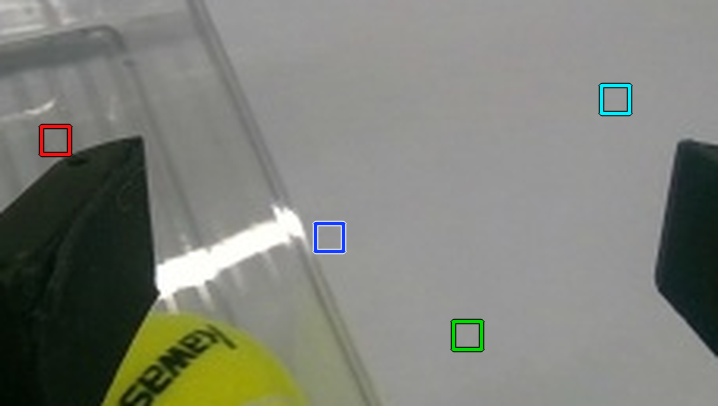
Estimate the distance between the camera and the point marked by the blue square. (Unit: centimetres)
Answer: 23.1
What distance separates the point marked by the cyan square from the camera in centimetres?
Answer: 29.3
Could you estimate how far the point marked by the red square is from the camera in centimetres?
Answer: 21.2
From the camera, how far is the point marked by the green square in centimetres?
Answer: 23.4
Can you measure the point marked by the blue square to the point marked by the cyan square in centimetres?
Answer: 14.6
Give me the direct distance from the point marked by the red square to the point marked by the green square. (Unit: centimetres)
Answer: 14.9
